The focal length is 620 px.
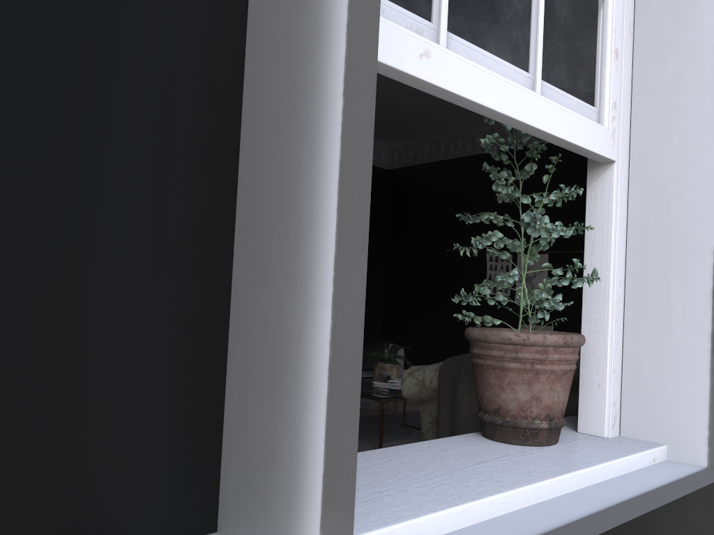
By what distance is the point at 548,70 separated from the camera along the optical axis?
183 cm

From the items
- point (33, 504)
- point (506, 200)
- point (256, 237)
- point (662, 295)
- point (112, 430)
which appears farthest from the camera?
point (506, 200)

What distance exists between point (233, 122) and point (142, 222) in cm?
25

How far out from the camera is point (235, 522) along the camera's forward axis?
1022 mm

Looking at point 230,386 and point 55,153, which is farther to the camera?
point 230,386

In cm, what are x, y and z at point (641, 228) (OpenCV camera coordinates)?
(96, -17, 209)

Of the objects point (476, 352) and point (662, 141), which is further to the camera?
point (662, 141)

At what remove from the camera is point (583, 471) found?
63.6 inches

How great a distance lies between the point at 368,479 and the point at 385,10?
106 centimetres

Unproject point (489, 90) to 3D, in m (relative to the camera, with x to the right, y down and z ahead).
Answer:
(0.34, -0.49, 1.59)

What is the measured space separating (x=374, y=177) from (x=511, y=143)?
2.38 metres

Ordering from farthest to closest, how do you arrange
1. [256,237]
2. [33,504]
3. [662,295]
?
[662,295]
[256,237]
[33,504]

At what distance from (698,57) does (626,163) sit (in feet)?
1.26

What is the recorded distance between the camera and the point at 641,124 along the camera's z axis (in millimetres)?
2113

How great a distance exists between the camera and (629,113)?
214 cm

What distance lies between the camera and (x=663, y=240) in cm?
203

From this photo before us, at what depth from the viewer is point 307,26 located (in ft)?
3.16

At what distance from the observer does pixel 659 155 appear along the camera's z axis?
81.1 inches

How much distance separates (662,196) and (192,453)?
173 centimetres

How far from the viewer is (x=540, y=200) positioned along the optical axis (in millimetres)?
2028

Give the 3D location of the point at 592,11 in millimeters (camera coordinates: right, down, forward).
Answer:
(763, -871, 2004)

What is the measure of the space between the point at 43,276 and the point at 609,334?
176cm

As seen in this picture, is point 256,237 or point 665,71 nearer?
point 256,237
